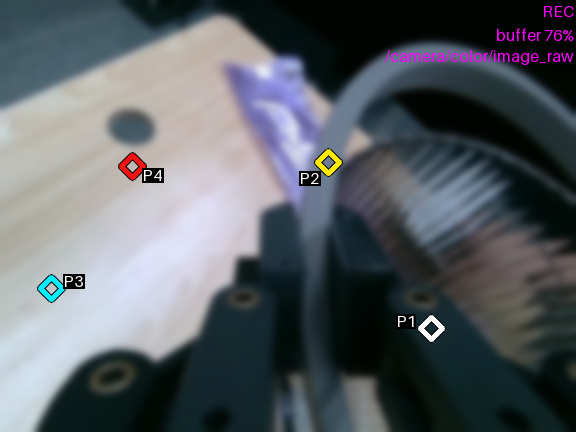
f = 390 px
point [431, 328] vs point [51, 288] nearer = Point [431, 328]
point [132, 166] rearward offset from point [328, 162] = 11.4 inches
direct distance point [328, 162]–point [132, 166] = 13.3 inches
